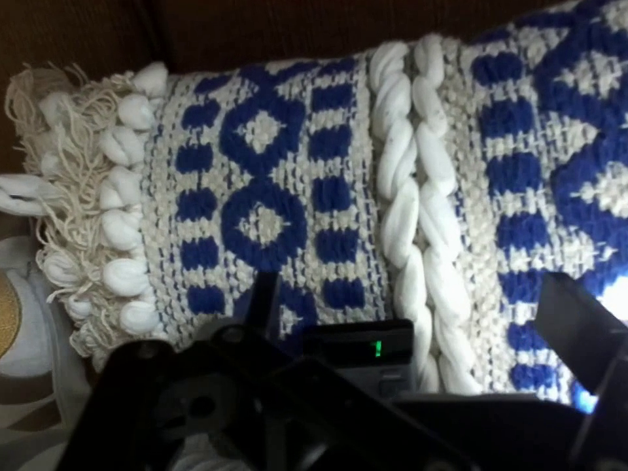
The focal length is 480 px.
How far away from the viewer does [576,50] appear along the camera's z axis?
17.6 centimetres

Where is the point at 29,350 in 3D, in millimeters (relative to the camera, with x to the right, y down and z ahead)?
(-225, 91, 380)

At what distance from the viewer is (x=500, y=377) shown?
205 millimetres

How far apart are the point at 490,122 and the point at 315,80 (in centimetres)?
7.8

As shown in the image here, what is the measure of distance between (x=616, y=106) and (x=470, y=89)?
0.164 ft

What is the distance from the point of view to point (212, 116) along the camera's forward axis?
222 mm

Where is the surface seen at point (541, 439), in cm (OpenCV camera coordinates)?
(4.1, 3.6, 8.5)

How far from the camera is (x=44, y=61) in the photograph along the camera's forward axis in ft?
1.10

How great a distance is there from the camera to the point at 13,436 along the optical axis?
19.7cm

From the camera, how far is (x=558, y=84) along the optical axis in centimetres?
17.4

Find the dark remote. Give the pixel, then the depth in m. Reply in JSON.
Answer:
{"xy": [357, 343], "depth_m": 0.188}

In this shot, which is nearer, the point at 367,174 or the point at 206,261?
the point at 367,174

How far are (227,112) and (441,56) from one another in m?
0.10

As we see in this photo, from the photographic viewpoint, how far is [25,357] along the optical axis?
1.250ft

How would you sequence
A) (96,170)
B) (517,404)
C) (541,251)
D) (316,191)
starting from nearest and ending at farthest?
(517,404) → (541,251) → (316,191) → (96,170)

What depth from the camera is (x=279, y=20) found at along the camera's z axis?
0.940 feet

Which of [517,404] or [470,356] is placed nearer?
[517,404]

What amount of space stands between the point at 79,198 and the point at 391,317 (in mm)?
155

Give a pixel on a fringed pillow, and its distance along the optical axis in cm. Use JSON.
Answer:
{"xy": [286, 190], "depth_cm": 20.8}
